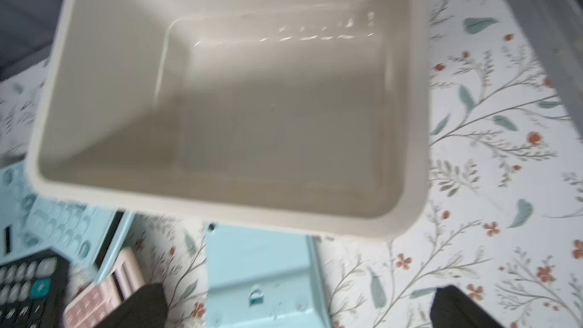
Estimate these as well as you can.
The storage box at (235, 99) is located 0.276 meters from the end effector's fingertips.
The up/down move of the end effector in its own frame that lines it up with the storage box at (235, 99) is 0.029 meters down.
